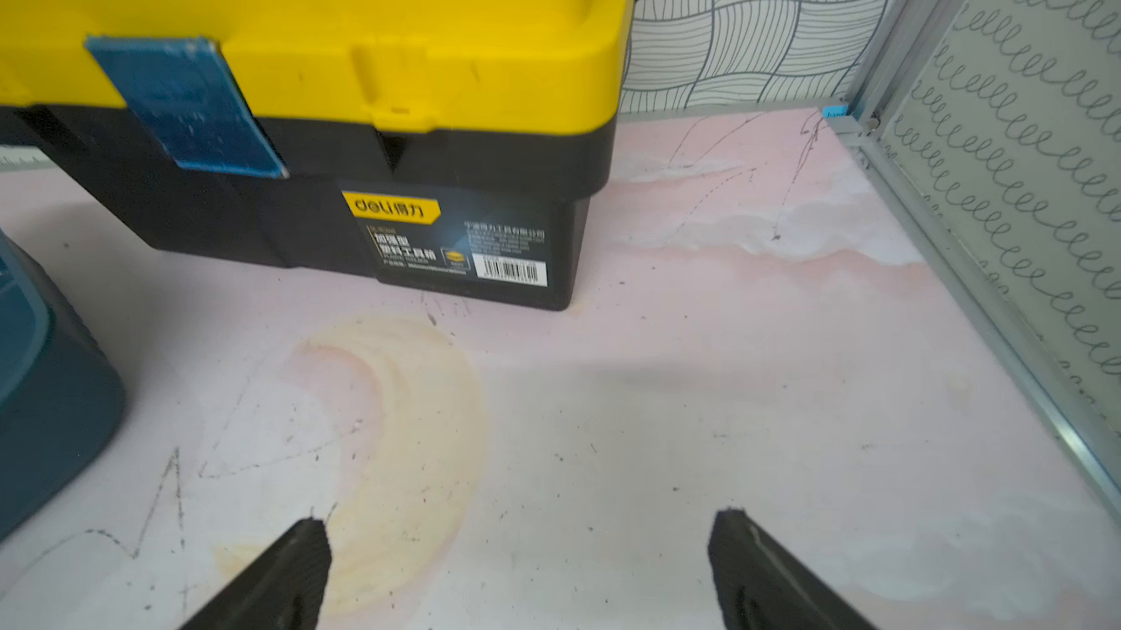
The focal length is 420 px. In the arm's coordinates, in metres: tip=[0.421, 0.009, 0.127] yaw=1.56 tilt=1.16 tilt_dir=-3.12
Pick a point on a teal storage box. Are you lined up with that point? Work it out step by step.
Teal storage box: pixel (22, 392)
Where the gripper would land, going straight down: (538, 601)
Offset right in the picture ≈ -0.231 m
Offset up in the picture ≈ 0.069 m
Picture right, in the arm's axes = (cos(yaw), sin(yaw)) = (cos(1.56), sin(1.56)) = (0.011, 1.000)
Picture up, in the arm's axes = (-sin(yaw), cos(yaw)) = (-1.000, 0.011)
Move = offset right * picture right + offset up * picture up = -0.231 * (0.011, 1.000) + 0.069 * (-1.000, 0.011) = (-0.072, -0.230) m
New position = tip + move = (0.421, 0.009) + (-0.072, -0.230) = (0.349, -0.221) m
Length of the move = sqrt((-0.072)^2 + (-0.230)^2) = 0.241 m
Lined up (within 0.02 m)? 0.241 >= 0.02, so no
